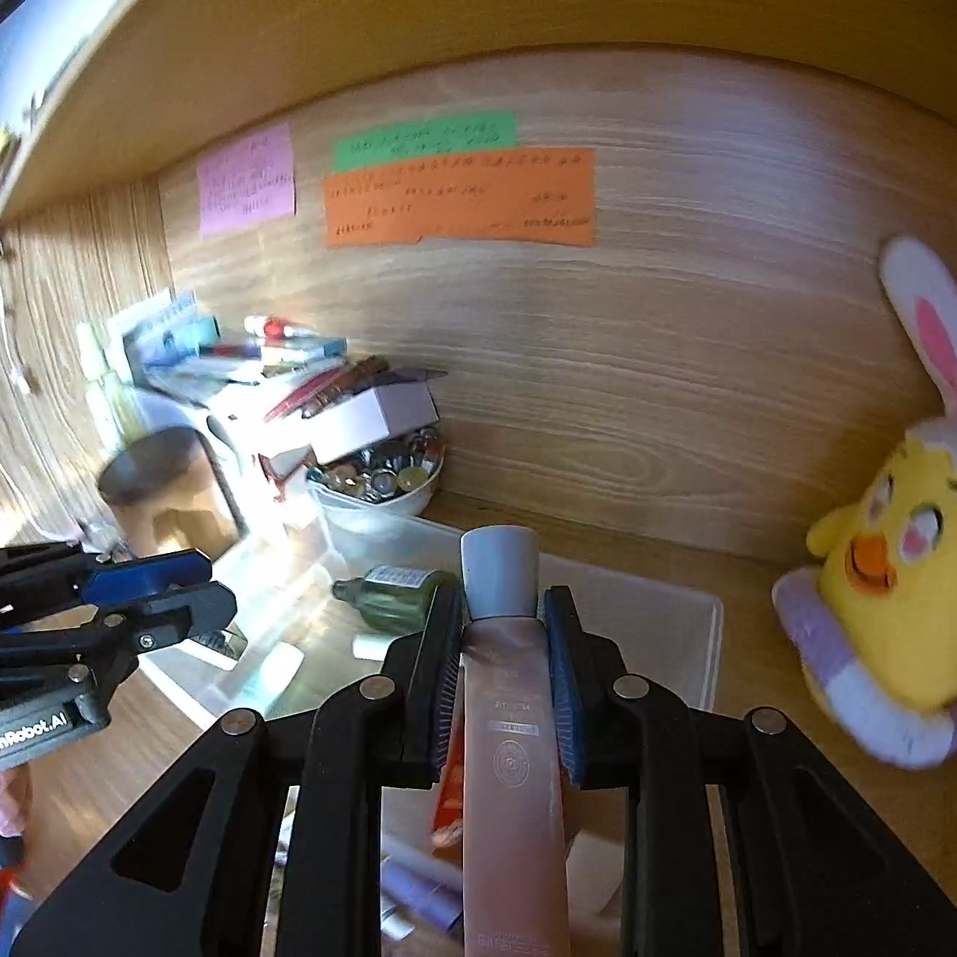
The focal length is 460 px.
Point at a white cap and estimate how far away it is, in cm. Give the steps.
Position in the image: (499, 557)
Opposite edges: (463, 574), (537, 570)
Span in pixels = sqrt((537 - 463)^2 + (574 - 570)^2) = 74 px
Actual span: about 1.9 cm
Distance = focal length * actual span / span in pixels = 460 * 1.9 / 74 = 11.8 cm
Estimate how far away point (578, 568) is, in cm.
22.3
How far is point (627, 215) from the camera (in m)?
0.23
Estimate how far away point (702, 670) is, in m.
0.17
